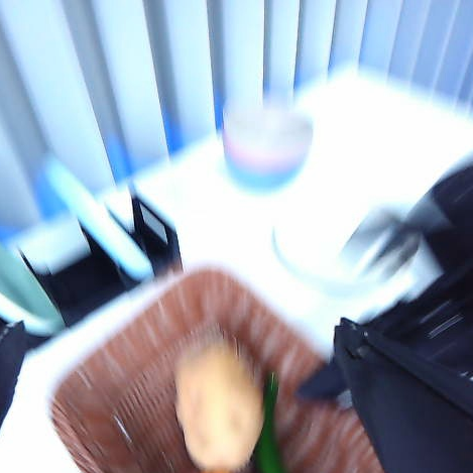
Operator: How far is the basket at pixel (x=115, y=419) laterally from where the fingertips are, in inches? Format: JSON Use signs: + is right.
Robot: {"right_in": -2.6}
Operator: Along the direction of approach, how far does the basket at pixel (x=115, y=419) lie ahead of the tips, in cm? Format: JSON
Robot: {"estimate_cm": 25.5}
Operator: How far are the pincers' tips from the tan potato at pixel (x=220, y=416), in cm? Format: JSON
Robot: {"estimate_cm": 25.4}
